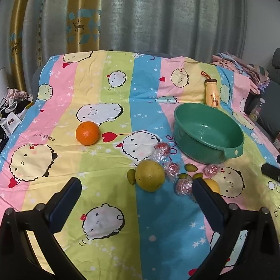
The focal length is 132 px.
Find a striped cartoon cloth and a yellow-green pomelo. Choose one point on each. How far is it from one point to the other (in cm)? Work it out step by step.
Striped cartoon cloth: pixel (103, 215), depth ~ 19.8 cm
Yellow-green pomelo: pixel (149, 175), depth ~ 22.0 cm
Offset in the image plane ~ 10.7 cm
Depth offset = 22.0 - 19.8 = 2.2 cm
Straight-line distance = sqrt(offset in the image plane**2 + depth offset**2) = sqrt(10.7**2 + 2.2**2) = 10.9 cm
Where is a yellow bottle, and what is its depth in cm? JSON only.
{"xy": [212, 93], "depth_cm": 50.6}
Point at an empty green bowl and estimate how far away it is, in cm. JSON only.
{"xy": [208, 135], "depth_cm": 38.4}
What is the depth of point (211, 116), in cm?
38.2
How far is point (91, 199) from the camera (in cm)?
22.0
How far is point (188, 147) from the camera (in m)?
0.29
